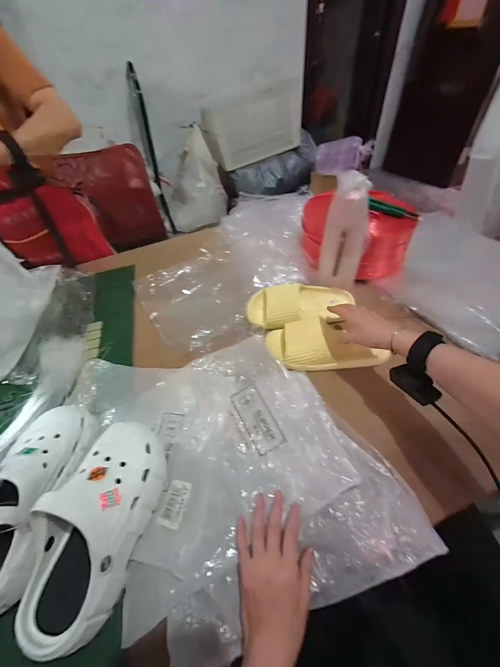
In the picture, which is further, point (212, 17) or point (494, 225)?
point (212, 17)

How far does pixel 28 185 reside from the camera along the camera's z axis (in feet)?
2.158

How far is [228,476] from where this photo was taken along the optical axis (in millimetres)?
422

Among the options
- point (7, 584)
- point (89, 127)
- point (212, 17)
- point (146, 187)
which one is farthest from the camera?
point (89, 127)

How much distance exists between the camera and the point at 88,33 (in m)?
1.522

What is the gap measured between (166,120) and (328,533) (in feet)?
7.884

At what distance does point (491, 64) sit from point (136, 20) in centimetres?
208.8

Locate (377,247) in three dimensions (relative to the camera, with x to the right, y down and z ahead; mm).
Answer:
(320, -215, 666)

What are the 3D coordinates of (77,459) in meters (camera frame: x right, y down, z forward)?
(-0.272, 0.198, 0.419)

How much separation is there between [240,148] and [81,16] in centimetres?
104.8

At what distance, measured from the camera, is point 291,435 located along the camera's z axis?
0.441 m

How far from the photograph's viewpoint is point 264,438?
1.483 ft

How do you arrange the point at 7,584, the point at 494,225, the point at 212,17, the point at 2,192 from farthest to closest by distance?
1. the point at 212,17
2. the point at 494,225
3. the point at 2,192
4. the point at 7,584

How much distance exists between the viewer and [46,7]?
4.574ft

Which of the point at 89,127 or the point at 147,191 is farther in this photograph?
the point at 89,127

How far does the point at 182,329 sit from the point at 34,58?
2098 mm

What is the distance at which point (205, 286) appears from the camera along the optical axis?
0.712 m

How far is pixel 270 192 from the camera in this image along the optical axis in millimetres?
1850

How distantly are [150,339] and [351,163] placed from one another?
1.770m

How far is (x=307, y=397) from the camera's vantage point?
0.455 meters

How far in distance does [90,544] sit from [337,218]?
0.611m

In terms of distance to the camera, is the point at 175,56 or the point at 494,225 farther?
the point at 175,56

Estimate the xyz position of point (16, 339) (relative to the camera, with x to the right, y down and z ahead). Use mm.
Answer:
(-522, 14, 594)
